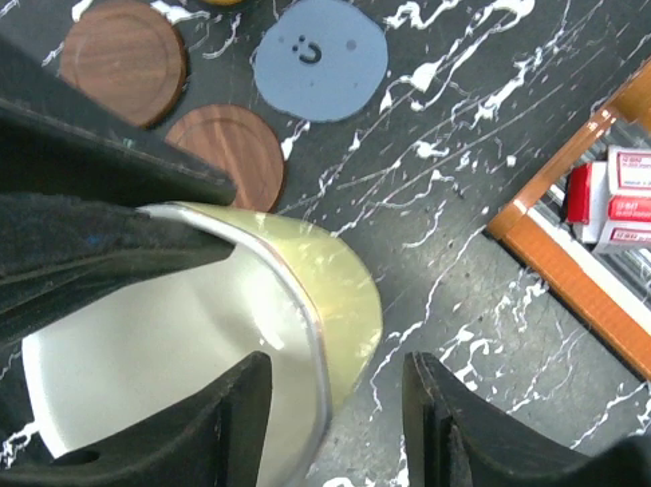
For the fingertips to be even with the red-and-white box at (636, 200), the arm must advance 14.8cm.
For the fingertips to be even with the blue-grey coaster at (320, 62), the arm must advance 26.4cm.
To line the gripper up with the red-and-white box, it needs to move 16.4cm right.
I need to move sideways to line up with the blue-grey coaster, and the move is 1.7cm left.
